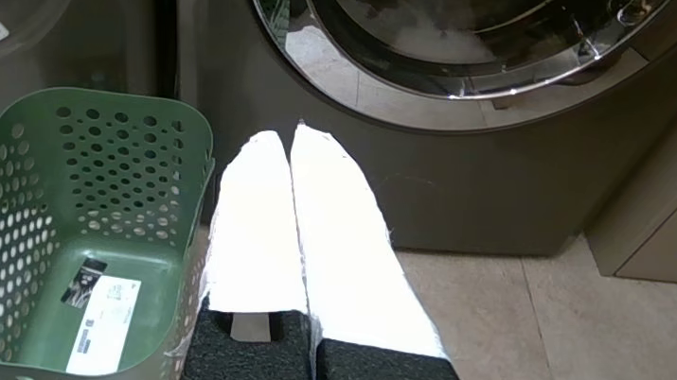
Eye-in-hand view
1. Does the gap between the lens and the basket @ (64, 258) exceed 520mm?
Yes.
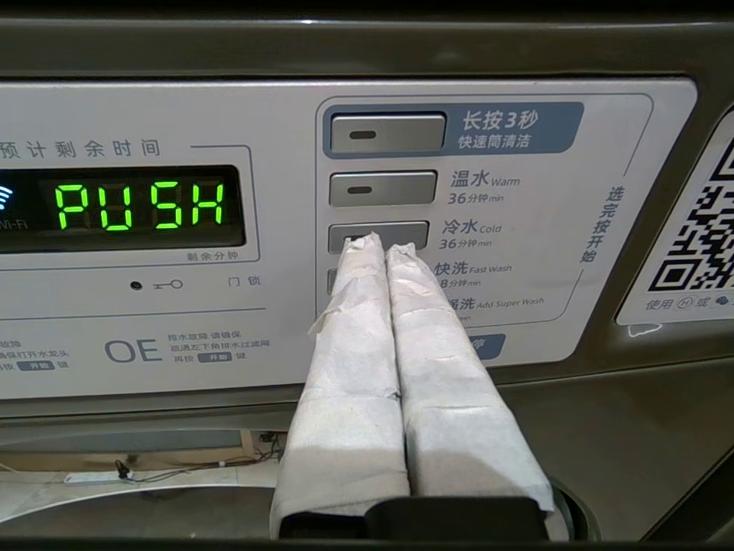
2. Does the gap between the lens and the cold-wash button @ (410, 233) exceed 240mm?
No.
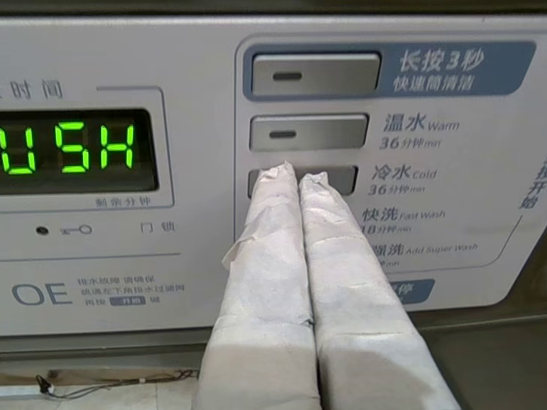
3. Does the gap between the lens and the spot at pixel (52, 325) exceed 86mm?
Yes.
